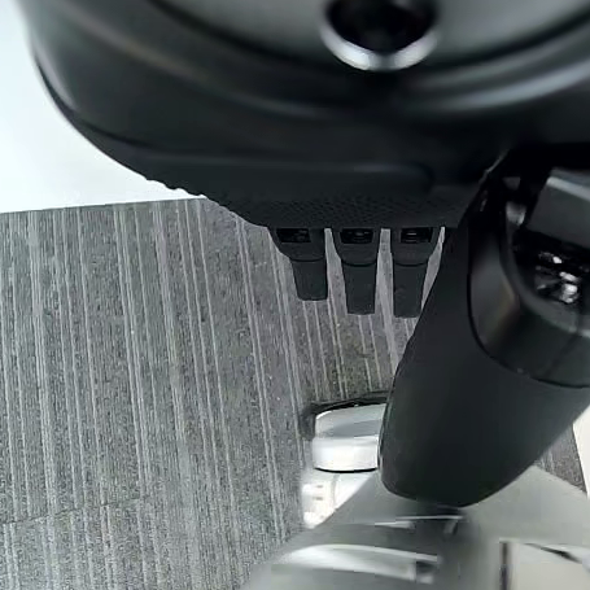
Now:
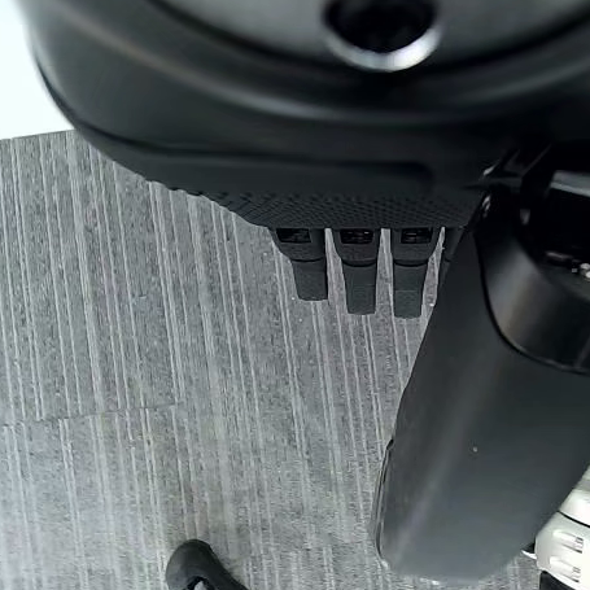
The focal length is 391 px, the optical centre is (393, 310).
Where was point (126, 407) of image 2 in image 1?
[83, 505]
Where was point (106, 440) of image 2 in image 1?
[59, 544]
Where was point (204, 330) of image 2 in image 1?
[175, 414]
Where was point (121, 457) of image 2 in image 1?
[76, 563]
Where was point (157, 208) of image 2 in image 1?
[128, 288]
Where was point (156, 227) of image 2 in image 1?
[125, 308]
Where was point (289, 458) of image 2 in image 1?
[267, 547]
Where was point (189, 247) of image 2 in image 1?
[162, 327]
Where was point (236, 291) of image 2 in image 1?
[211, 372]
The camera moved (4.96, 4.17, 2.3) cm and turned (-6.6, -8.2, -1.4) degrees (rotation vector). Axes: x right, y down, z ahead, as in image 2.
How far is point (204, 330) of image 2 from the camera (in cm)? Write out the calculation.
In image 1: (175, 414)
Lens distortion: small
Without the rotation = (175, 414) rotated by (6.6, 8.2, 1.4) degrees = (245, 358)
Parallax in x = 245 − 204 = 41 px
Pixels from centre = 245 − 393 = -148 px
Depth = (focal length × move right − pixels from centre × move ahead) / parallax = (391 × 4.96 − (-148) × 2.3) / 41 = (1939.36 − (-340.4)) / 41 = 2279.76 / 41 = 55.6 cm
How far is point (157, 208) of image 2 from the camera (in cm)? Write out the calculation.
In image 1: (128, 288)
Lens distortion: small
Without the rotation = (128, 288) rotated by (6.6, 8.2, 1.4) degrees = (201, 240)
Parallax in x = 201 − 157 = 44 px
Pixels from centre = 201 − 393 = -192 px
Depth = (focal length × move right − pixels from centre × move ahead) / parallax = (391 × 4.96 − (-192) × 2.3) / 44 = (1939.36 − (-441.6)) / 44 = 2380.96 / 44 = 54.1 cm
